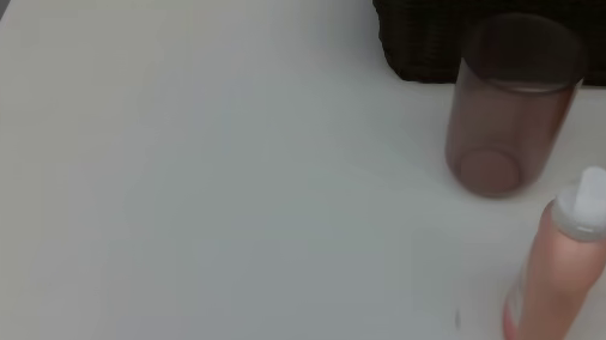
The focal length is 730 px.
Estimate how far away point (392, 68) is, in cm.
54.0
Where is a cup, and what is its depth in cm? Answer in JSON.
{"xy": [525, 64], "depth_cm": 40.0}
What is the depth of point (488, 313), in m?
0.42
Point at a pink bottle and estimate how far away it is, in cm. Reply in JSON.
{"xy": [567, 261], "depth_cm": 33.3}
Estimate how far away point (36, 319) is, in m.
0.42
